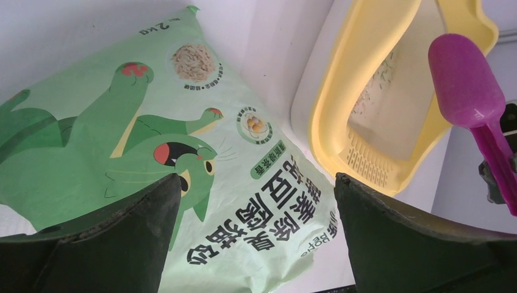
Would the gripper's fingertips need to travel more than 0.2 m in a straight line to reach the bag at pixel (x=147, y=113)?
a) Yes
b) No
b
Please say whether the bag at pixel (x=147, y=113) appears left or right of the magenta plastic scoop at pixel (x=469, y=93) in the photo.
a) right
b) left
b
Does moving the gripper forward 0.3 m result in the fingertips stopping short of the magenta plastic scoop at pixel (x=469, y=93)?
a) Yes
b) No
b
